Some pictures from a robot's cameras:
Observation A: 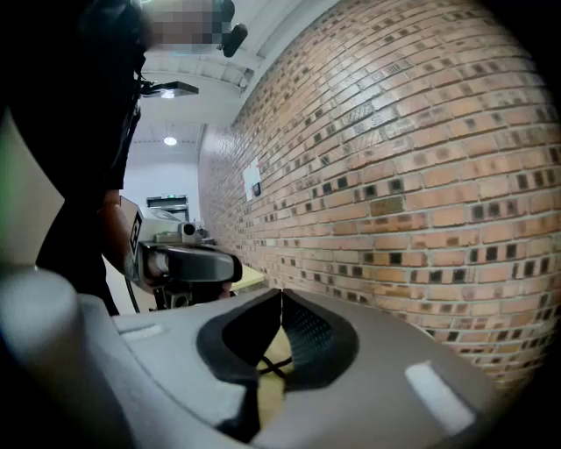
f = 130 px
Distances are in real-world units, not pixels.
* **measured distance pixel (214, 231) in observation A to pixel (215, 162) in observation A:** 144cm.
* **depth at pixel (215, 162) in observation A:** 212cm.
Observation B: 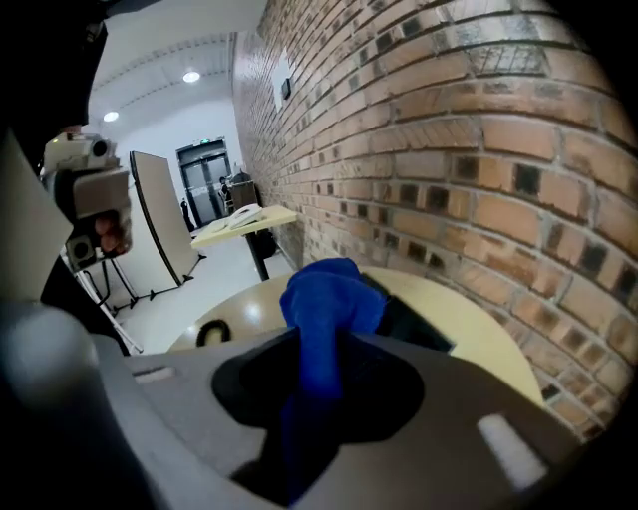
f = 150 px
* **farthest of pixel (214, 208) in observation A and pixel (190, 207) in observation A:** Pixel (190, 207) in observation A.
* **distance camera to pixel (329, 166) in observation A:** 53cm.
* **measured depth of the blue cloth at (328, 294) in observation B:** 10cm.
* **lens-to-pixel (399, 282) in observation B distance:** 30cm.
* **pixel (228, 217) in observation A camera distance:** 173cm.
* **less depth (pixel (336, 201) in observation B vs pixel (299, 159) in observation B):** Pixel (336, 201) in observation B.
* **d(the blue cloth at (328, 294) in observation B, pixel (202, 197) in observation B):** 598cm.
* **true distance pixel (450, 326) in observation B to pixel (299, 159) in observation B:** 86cm.
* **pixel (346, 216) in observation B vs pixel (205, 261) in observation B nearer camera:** Pixel (346, 216) in observation B.
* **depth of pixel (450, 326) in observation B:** 18cm.
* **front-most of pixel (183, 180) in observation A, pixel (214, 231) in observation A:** Pixel (214, 231) in observation A.
